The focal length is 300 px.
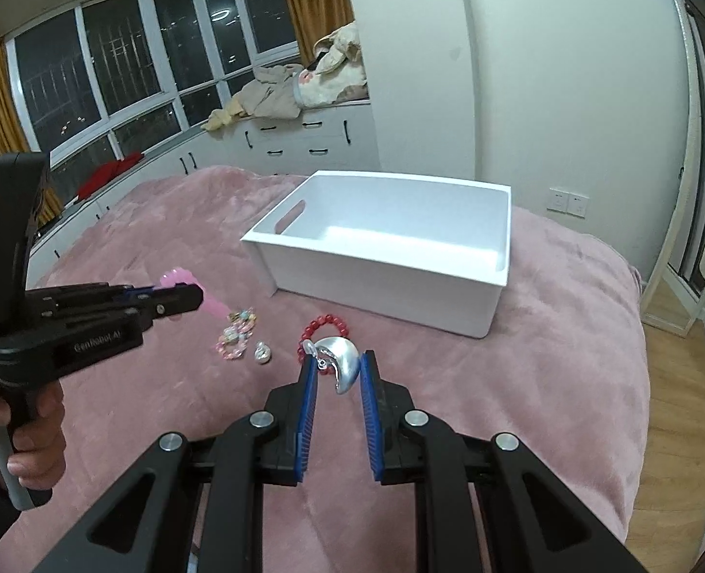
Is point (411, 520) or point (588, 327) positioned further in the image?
point (588, 327)

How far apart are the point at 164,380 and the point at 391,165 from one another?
3.451 feet

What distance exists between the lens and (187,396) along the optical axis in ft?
1.00

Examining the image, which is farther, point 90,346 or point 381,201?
point 381,201

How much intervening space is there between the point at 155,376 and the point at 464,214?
47.1 cm

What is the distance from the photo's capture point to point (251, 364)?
33.0 cm

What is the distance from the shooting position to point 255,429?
0.07m

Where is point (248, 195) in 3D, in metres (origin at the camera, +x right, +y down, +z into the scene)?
(-0.246, -0.217, 0.658)

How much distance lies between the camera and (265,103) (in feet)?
4.70

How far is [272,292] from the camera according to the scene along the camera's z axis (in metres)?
0.40

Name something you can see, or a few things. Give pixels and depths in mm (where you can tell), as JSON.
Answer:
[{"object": "wooden floor", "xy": [680, 376]}, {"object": "red bead bracelet", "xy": [328, 327]}, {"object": "silver earring", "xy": [340, 361], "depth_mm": 124}]

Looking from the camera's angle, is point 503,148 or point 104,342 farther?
point 503,148

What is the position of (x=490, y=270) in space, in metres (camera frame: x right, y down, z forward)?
(0.184, -0.021, 0.366)

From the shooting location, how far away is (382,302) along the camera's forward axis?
0.32m

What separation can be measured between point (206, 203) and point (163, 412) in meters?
0.56

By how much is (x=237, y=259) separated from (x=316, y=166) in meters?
1.38

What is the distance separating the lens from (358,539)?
0.563ft

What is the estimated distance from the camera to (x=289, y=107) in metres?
1.40
